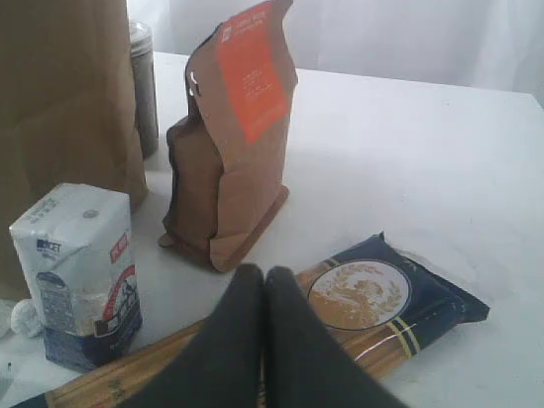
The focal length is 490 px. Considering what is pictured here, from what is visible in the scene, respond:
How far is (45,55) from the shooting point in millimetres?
269

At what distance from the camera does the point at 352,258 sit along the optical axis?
1.165 feet

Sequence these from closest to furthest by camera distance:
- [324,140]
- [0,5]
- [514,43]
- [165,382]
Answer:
[165,382] → [0,5] → [324,140] → [514,43]

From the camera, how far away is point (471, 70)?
759 millimetres

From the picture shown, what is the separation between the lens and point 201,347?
0.082 metres

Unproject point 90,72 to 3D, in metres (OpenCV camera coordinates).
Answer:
(-0.114, -0.083, 0.304)

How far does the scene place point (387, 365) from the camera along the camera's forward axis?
0.956ft

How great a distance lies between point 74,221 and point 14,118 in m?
0.075

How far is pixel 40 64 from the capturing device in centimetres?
26.9

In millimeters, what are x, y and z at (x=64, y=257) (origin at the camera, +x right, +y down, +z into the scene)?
(-101, 26, 241)

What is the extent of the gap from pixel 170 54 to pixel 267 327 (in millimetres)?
760

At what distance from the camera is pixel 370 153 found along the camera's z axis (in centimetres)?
53.5

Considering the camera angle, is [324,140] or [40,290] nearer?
[40,290]

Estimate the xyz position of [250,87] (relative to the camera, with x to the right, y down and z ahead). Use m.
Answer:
(-0.015, -0.079, 0.325)

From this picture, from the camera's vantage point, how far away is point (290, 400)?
0.226ft

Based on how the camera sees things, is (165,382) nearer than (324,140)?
Yes

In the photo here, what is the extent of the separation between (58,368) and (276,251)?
0.569 ft

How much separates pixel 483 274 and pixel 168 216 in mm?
244

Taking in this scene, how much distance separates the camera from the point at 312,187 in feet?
1.554

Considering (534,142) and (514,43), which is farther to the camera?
(514,43)

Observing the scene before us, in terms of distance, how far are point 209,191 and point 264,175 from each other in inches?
2.18

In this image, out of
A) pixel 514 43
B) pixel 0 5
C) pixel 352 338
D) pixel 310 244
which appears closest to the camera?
pixel 0 5
